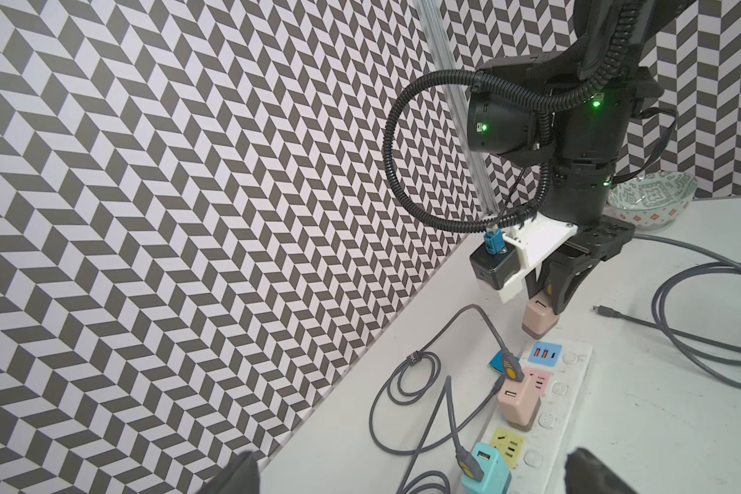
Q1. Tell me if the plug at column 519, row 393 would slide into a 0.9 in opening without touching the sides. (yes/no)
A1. No

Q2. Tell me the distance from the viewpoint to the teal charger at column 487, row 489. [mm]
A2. Approximately 287 mm

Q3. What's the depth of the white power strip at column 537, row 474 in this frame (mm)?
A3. Approximately 316 mm

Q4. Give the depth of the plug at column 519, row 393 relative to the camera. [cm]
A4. Approximately 33.4 cm

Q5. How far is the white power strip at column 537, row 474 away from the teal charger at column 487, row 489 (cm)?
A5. Approximately 6.4 cm

